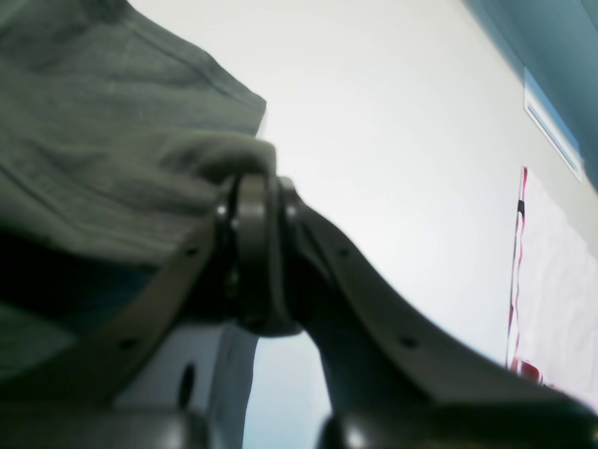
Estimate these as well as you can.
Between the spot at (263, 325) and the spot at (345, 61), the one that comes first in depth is the spot at (263, 325).
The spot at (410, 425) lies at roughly 3.9 cm from the camera.
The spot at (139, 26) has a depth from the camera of 19.6 cm.
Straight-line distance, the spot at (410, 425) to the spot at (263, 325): 6.8 cm.
